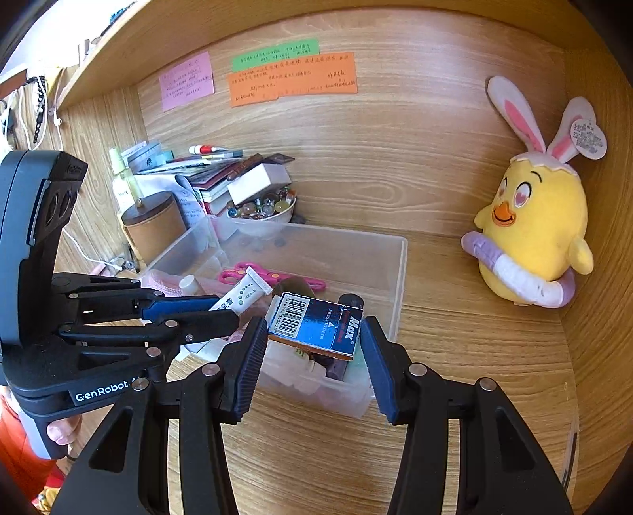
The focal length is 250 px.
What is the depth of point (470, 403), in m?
0.060
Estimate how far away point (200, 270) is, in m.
0.308
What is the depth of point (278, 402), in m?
0.189
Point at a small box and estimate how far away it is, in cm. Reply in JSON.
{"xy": [317, 323], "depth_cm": 12.6}
